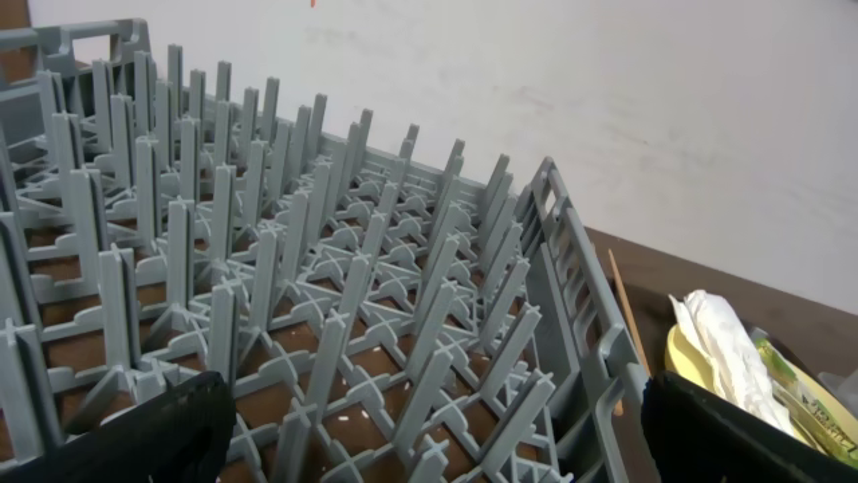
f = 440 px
The side offset from the fingertips to the yellow plate at (687, 362) works out to 23.8 cm to the right.
The fingertips would draw even with the yellow plate at (687, 362) after a forward move of 24.3 cm.
